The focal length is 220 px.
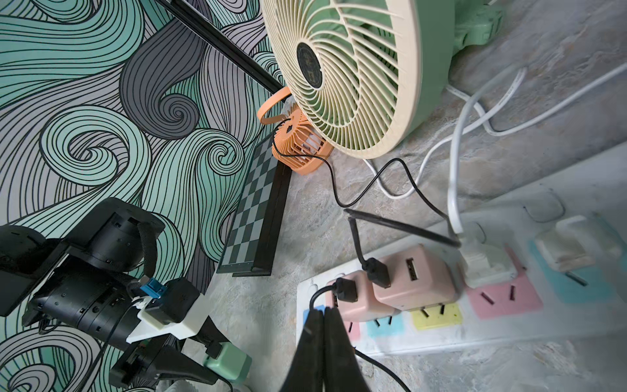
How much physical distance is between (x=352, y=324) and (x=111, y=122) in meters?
0.647

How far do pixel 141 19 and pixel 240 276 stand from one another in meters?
0.618

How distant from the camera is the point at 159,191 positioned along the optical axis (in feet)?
1.843

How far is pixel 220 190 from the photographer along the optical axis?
2.143 ft

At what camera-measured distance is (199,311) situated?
227 millimetres

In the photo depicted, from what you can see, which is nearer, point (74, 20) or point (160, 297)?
point (160, 297)

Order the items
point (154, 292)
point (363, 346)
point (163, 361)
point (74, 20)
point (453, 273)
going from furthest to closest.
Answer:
point (74, 20), point (163, 361), point (154, 292), point (363, 346), point (453, 273)

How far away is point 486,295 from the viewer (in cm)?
14.4

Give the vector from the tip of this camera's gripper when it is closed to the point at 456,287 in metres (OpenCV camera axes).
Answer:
(0.098, 0.012, 0.062)

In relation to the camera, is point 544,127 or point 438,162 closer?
point 544,127

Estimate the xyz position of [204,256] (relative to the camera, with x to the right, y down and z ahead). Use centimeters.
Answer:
(-33.0, 17.1, 63.2)

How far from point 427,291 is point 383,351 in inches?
3.33

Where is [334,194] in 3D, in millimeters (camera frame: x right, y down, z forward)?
(24, 2, 346)

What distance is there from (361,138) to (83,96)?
0.617m

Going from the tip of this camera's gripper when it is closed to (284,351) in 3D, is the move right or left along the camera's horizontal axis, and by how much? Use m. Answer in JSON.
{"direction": "left", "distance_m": 0.046}

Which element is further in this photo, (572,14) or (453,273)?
(572,14)

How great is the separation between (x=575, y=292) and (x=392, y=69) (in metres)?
0.175

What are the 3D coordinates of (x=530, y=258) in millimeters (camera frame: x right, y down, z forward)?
(131, 38, 136)

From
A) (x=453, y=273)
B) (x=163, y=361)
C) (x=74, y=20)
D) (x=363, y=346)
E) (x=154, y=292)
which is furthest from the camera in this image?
(x=74, y=20)

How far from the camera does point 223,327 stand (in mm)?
442

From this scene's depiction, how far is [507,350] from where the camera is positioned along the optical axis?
14.6 cm

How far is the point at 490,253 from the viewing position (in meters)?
0.135

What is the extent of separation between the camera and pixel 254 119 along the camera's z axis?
28.00 inches

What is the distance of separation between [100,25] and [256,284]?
2.064 ft

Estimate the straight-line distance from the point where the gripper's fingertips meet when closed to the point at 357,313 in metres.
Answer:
0.072

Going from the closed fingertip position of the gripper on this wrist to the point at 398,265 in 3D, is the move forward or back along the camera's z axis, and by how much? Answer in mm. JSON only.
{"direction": "forward", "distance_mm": 45}

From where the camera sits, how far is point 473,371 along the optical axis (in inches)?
6.09
